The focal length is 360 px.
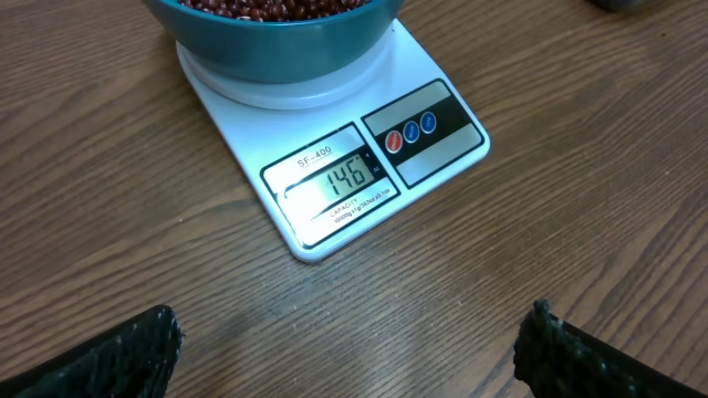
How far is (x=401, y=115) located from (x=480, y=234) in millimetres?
94

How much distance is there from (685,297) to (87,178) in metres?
0.390

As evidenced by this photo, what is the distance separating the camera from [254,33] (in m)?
0.152

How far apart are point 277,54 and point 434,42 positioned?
16.9cm

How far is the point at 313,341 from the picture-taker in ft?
0.660

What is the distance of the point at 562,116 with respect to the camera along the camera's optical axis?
0.905 ft

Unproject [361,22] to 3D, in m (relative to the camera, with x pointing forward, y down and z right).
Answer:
(0.163, -0.081, 0.003)

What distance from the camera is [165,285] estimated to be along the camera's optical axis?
20.4 cm

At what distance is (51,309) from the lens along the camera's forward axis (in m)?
0.194

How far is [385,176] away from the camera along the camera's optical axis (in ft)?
0.735

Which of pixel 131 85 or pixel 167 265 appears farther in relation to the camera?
pixel 131 85

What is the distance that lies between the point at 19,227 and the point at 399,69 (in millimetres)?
253

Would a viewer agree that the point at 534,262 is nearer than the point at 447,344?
No

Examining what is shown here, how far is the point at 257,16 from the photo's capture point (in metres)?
0.206

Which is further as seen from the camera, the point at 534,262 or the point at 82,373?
the point at 534,262

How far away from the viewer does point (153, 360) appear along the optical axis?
0.084 m

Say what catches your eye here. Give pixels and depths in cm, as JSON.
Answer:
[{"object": "blue bowl", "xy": [277, 44], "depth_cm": 16.0}, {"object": "white scale", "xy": [331, 189], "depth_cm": 21.6}]

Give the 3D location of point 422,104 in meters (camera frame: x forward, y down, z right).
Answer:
(0.241, -0.064, 0.045)
